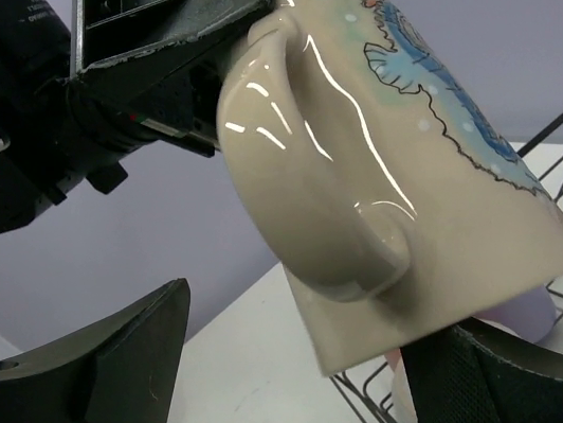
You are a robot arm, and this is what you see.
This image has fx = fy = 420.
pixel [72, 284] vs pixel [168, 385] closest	Pixel [168, 385]
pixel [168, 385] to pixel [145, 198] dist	66.9 cm
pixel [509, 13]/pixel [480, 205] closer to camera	Pixel [480, 205]
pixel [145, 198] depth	75.7 cm
